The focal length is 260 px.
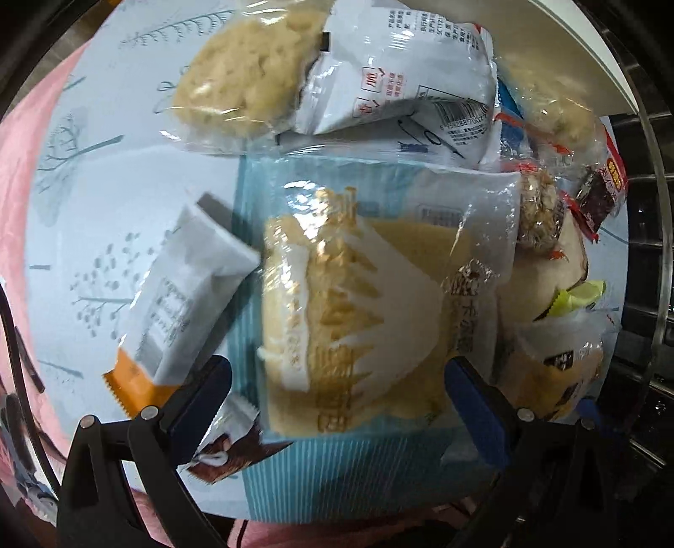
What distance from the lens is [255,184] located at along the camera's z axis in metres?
0.130

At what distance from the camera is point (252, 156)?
0.130 meters

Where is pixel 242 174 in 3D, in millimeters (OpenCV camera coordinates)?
(-52, -62, 131)

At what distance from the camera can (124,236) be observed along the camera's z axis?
12.6 centimetres

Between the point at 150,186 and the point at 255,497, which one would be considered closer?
the point at 150,186

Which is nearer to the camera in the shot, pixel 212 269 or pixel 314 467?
pixel 212 269

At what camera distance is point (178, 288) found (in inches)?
4.39

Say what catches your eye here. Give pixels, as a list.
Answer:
- clear-wrapped cake pack [358,321]
- desk [105,202]

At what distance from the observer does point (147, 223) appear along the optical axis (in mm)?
128

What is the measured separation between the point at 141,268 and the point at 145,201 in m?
0.043

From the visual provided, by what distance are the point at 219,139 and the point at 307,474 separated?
23.6cm

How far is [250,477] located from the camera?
0.506 ft

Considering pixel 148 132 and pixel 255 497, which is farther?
pixel 255 497

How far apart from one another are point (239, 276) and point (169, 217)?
0.064 m

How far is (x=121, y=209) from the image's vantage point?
0.405 ft

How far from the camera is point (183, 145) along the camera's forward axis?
12.4 centimetres

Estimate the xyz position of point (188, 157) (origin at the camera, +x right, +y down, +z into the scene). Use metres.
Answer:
(-0.088, -0.077, 0.125)
